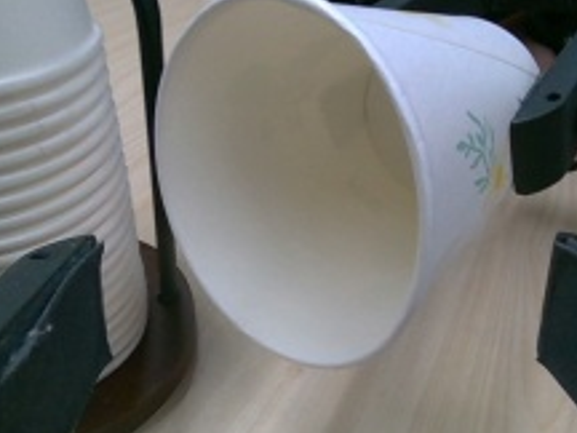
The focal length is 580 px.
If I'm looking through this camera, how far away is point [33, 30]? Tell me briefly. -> About 12.4 cm from the camera.
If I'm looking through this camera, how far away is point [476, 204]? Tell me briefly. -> About 11.8 cm from the camera.
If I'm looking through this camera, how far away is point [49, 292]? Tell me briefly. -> About 7.7 cm from the camera.
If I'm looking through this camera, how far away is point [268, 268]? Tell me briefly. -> About 14.4 cm from the camera.
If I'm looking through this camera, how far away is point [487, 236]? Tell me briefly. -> About 27.3 cm from the camera.
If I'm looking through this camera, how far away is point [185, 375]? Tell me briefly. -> About 19.8 cm from the camera.
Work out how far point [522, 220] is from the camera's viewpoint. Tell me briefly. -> Close to 28.6 cm.
